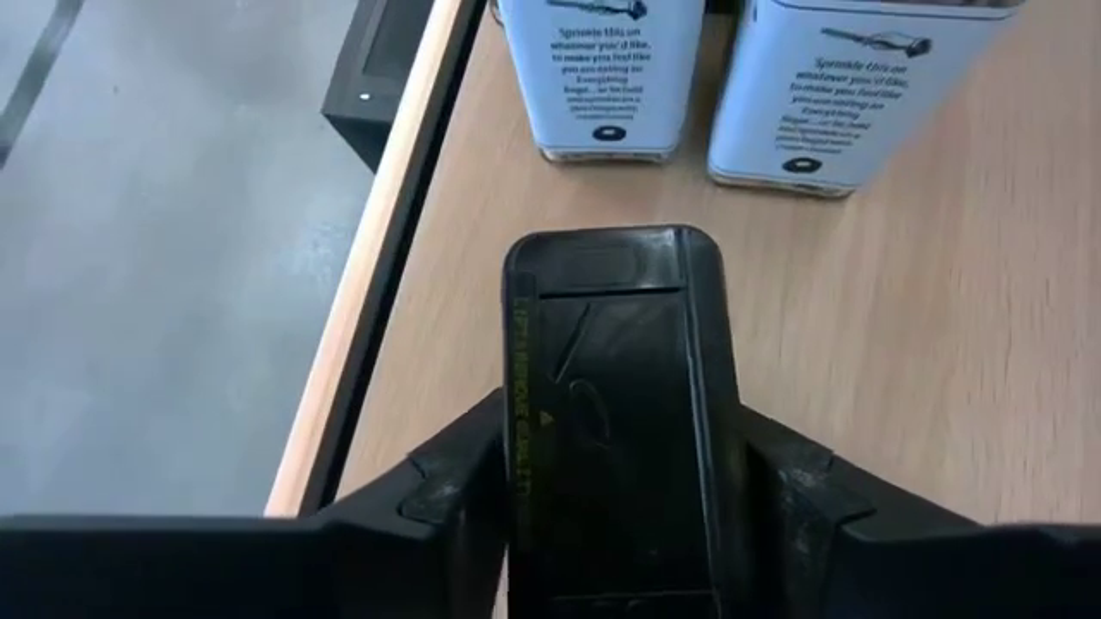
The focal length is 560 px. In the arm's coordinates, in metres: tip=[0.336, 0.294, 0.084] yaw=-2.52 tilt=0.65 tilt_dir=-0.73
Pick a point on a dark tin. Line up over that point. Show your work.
Dark tin: pixel (613, 404)
Where the gripper would land: (605, 410)
Offset right in the image ≈ 0.003 m
Offset up in the image ≈ -0.002 m
Image right, in the arm's axes = (cos(yaw), sin(yaw)) = (cos(-2.52), sin(-2.52)) = (-0.813, -0.582)
Image up, in the arm's axes = (-sin(yaw), cos(yaw)) = (0.582, -0.813)
Move = offset right × image right + offset up × image up = 0.003 × (-0.813, -0.582) + (-0.002) × (0.582, -0.813) = (-0.004, 0.000) m
Target = tip + move = (0.336, 0.294) + (-0.004, 0.000) = (0.332, 0.294) m
Length of the move = √((-0.004)² + 0.000²) = 0.004 m
Already lined up (within 0.02 m)? 0.004 < 0.02, so yes
